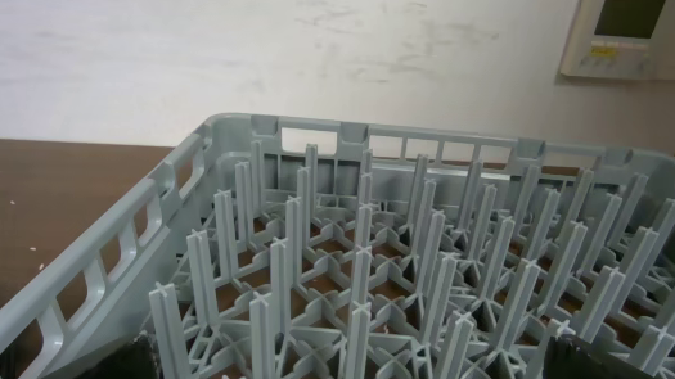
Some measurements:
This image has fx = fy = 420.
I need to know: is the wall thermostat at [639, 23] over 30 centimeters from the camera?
yes
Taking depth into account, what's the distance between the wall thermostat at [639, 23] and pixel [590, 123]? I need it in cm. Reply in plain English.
The estimated distance from pixel [590, 123] to the wall thermostat at [639, 23] is 14 centimeters.
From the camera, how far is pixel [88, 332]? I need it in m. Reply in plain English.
The camera is separated from pixel [88, 332] by 0.24 meters.
